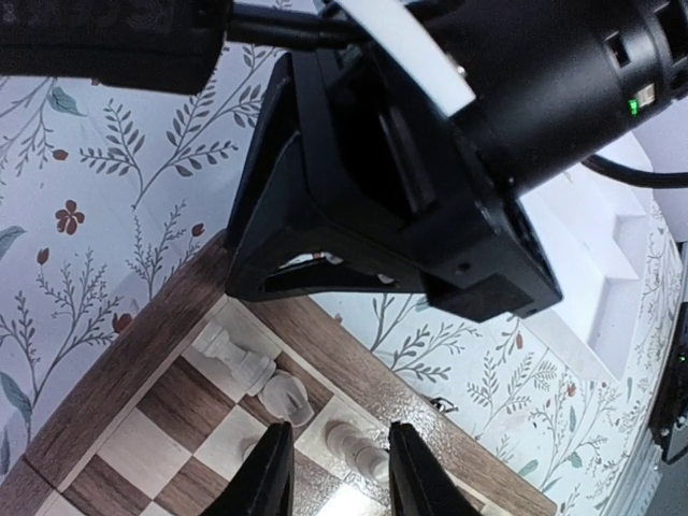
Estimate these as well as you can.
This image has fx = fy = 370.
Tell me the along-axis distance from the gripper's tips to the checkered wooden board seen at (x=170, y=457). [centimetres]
~1.3cm
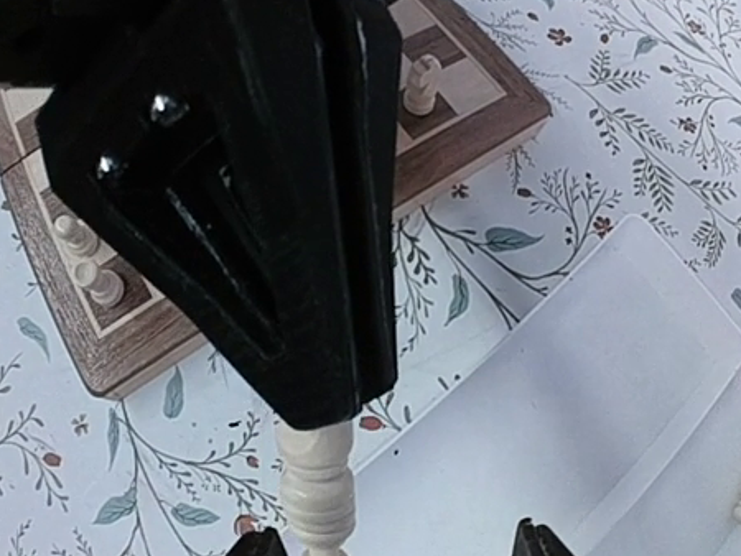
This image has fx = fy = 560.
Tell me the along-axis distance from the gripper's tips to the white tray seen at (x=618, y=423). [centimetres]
~14.7cm
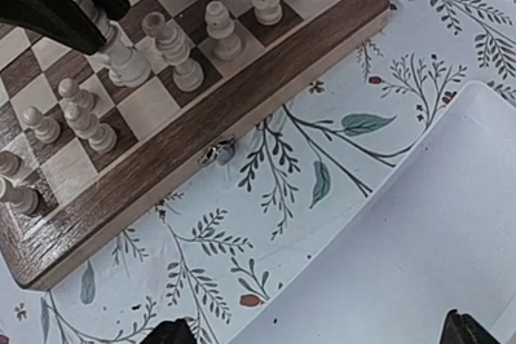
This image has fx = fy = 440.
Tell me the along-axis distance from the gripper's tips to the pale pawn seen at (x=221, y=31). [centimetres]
~16.9cm
